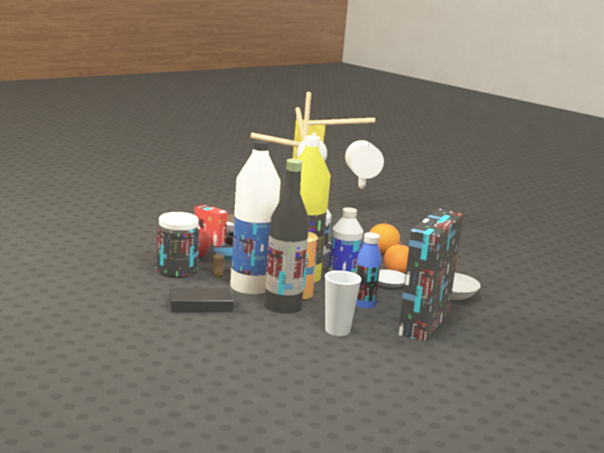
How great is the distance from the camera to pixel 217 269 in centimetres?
194.3

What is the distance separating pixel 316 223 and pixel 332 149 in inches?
50.64

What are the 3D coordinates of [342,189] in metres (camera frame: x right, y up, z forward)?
(0.120, 0.109, 2.656)

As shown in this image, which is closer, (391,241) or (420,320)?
(420,320)

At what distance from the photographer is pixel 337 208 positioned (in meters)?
2.48

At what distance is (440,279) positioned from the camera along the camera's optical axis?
1.71 meters

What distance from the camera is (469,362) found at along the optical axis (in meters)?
1.62

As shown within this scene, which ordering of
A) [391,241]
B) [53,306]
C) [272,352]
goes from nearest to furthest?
1. [272,352]
2. [53,306]
3. [391,241]

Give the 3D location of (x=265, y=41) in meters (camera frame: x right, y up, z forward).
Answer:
(-0.200, 1.009, 4.884)

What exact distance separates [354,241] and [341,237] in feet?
0.10

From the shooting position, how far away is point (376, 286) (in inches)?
71.46

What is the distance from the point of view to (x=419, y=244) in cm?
164.3

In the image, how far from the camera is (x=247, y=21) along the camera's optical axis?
4754 mm

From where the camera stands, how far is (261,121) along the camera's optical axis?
3513mm

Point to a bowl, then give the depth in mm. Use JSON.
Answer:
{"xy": [391, 278], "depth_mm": 1977}

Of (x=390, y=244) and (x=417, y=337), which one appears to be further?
(x=390, y=244)

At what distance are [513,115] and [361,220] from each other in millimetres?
1944

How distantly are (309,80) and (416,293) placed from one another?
3.05 m

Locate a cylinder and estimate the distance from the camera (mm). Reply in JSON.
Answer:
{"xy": [218, 263], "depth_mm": 1938}
